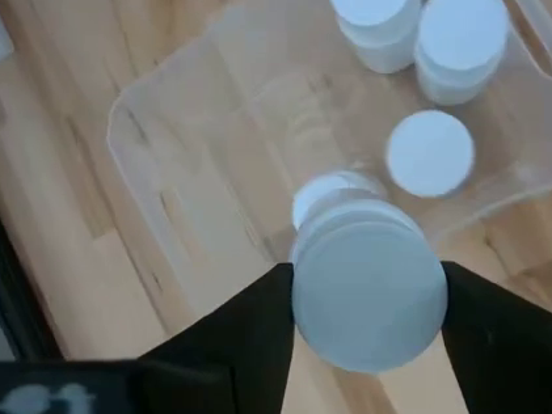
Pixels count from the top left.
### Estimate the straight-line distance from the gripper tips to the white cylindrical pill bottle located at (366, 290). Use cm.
About 1.6 centimeters straight-line.

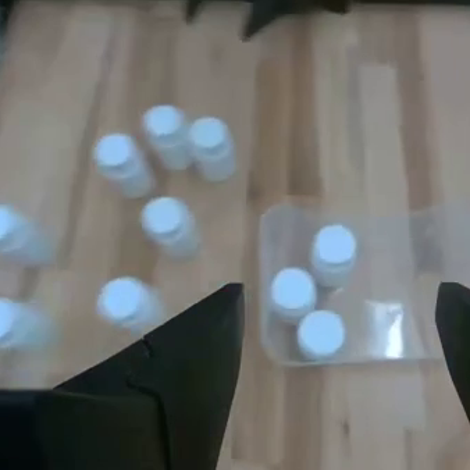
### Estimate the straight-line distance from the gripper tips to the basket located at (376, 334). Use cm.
About 34.9 centimeters straight-line.

